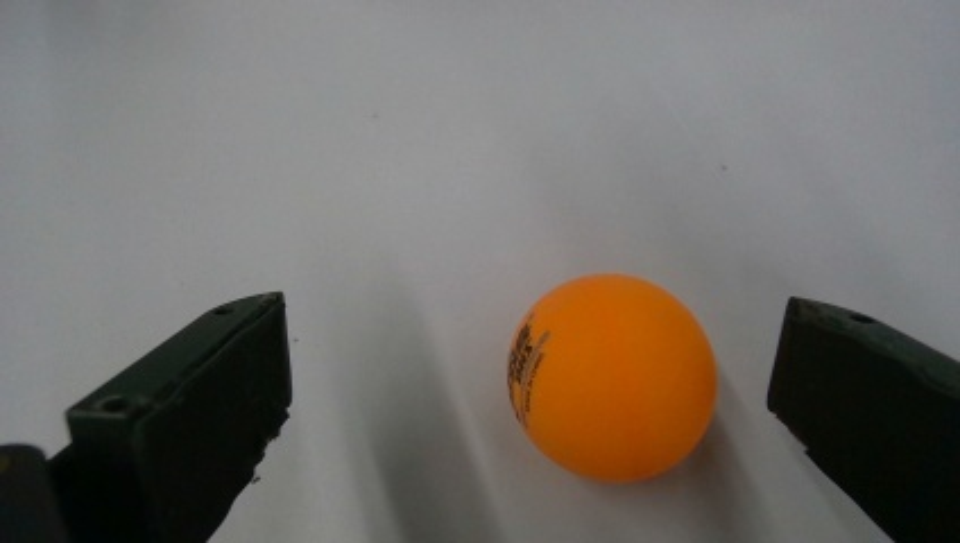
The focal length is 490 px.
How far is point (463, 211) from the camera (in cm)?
13.7
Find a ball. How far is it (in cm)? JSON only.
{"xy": [614, 376], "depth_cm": 8.1}
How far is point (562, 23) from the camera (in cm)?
16.1
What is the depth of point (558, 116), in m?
0.147
